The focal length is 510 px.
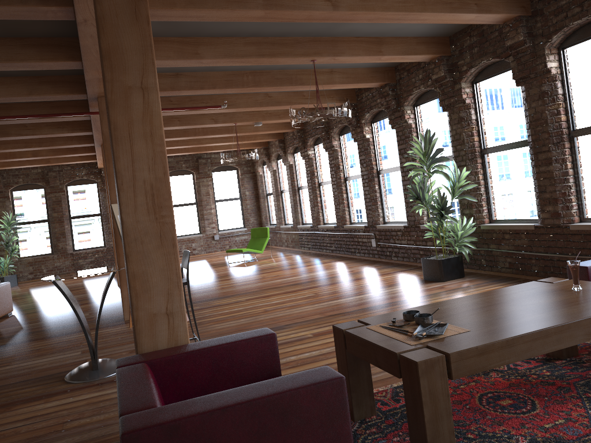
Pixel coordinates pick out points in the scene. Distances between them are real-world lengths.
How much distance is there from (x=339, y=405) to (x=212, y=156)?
1521 centimetres

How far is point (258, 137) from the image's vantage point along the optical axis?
45.5 feet

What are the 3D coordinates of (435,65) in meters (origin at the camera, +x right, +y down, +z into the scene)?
(2.01, -1.90, 7.34)

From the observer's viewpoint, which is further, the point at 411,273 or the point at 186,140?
the point at 186,140

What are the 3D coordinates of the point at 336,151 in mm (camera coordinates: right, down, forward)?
(914, -1017, 11324)

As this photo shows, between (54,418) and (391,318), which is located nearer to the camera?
(391,318)

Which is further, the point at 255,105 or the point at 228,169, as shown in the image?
the point at 228,169

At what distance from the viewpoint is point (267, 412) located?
1.92 m

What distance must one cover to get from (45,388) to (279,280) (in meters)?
4.94

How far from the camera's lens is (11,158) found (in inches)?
464

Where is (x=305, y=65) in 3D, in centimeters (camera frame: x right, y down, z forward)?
(16, -203, 785)

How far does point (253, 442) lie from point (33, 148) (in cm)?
1048

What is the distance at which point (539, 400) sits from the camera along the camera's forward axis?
291 cm

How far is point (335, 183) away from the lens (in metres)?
11.4

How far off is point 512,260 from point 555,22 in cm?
293

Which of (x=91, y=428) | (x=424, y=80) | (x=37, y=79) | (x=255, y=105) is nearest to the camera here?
(x=91, y=428)

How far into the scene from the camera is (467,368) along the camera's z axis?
2320 mm

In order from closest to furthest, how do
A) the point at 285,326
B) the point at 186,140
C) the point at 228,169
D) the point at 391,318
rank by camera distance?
1. the point at 391,318
2. the point at 285,326
3. the point at 186,140
4. the point at 228,169

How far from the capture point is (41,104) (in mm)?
8064

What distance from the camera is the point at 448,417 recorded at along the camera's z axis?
2.27 metres

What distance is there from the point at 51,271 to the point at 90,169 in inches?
126

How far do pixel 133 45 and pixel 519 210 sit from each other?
5.48 m

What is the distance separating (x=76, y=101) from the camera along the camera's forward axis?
8.25 m
